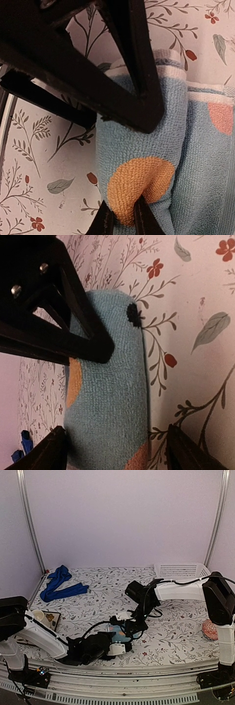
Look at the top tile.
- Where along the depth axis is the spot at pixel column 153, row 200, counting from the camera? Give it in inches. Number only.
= 3.4
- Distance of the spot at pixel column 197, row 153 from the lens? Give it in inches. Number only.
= 4.2
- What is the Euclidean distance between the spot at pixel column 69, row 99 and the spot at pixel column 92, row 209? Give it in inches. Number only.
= 3.8
